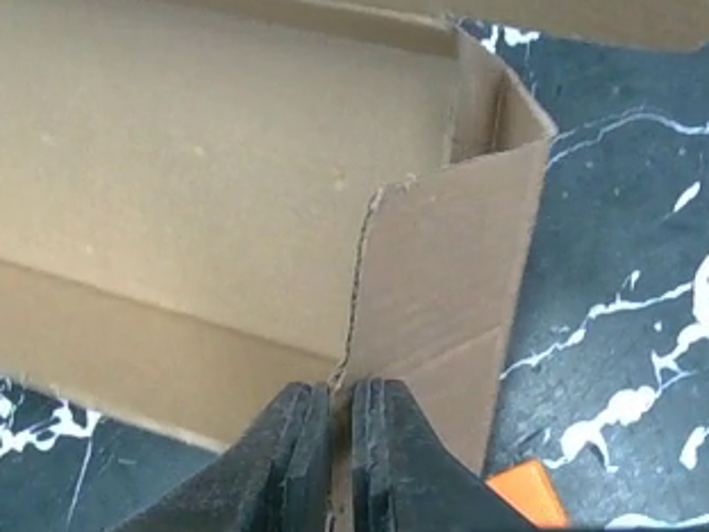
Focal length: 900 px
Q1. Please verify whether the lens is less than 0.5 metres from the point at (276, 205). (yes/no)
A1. Yes.

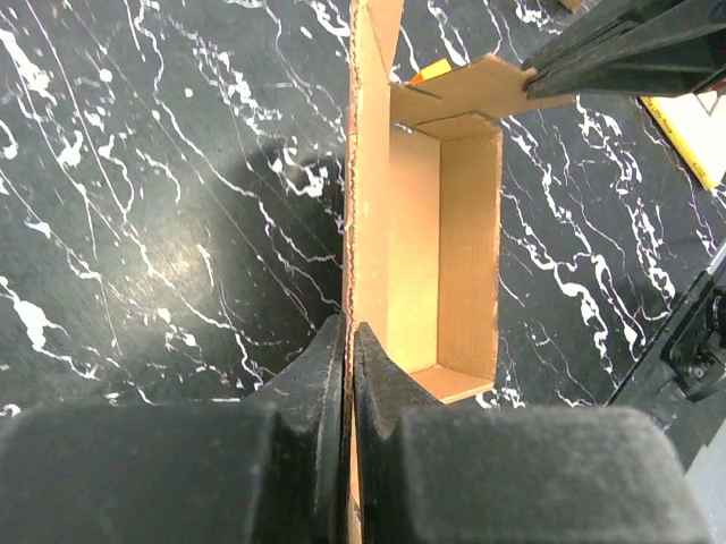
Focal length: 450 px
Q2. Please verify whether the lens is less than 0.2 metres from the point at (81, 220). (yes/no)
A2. No.

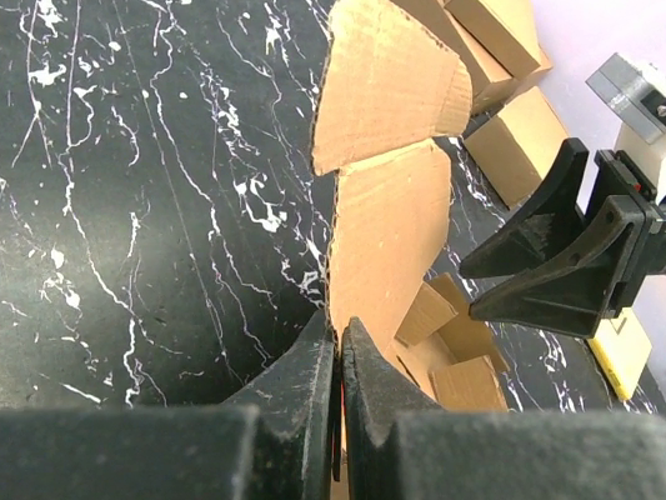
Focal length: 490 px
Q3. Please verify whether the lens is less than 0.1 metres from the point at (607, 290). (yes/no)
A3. No.

